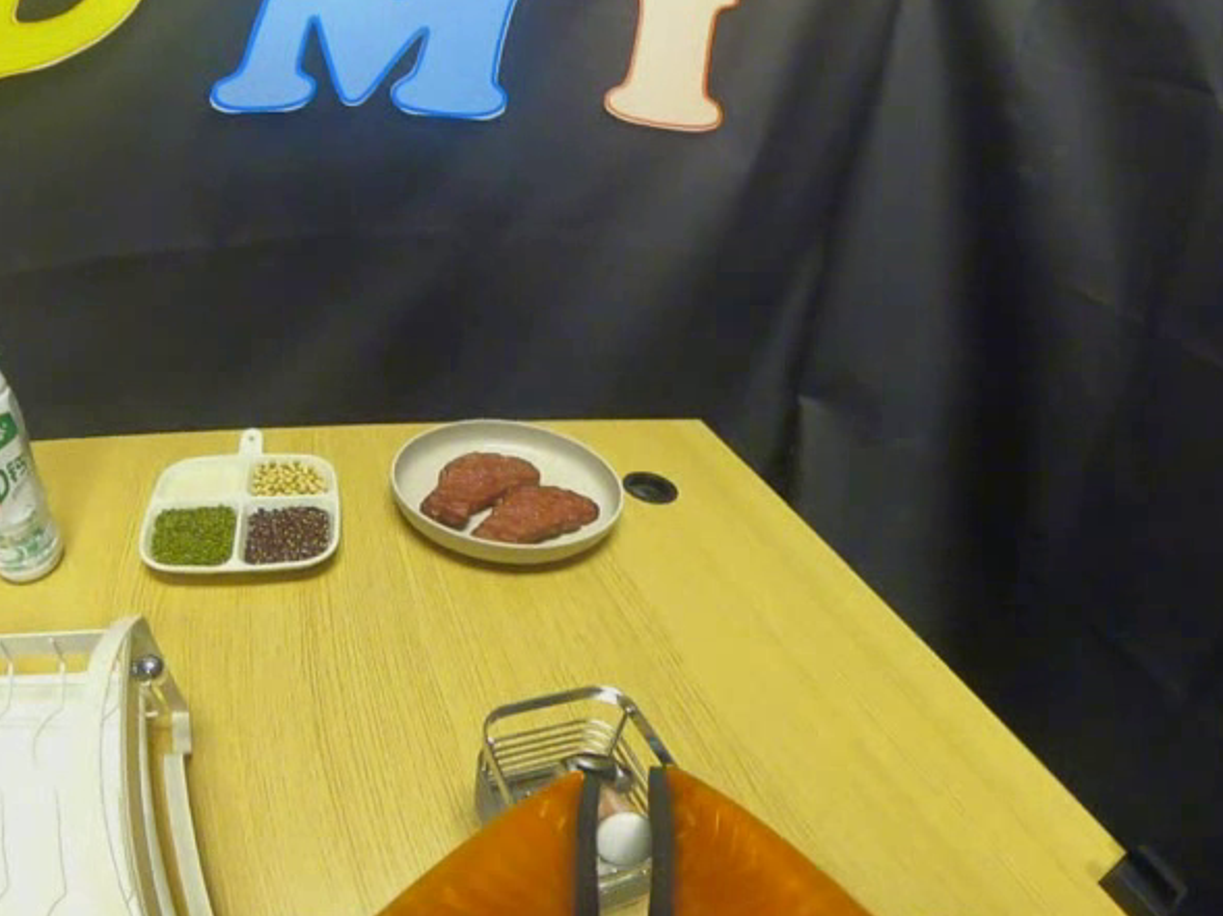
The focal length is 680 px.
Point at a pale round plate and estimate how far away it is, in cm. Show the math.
Position in the image: (576, 470)
Edges: (395, 492), (621, 492)
Size in the image = 621 - 395 = 226 px
Physical size ≈ 19.2 cm
Depth = focal length × physical size / size in the image = 680 × 19.2 / 226 = 57.8 cm
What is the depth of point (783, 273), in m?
0.929
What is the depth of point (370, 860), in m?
0.270
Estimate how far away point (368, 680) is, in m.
0.373
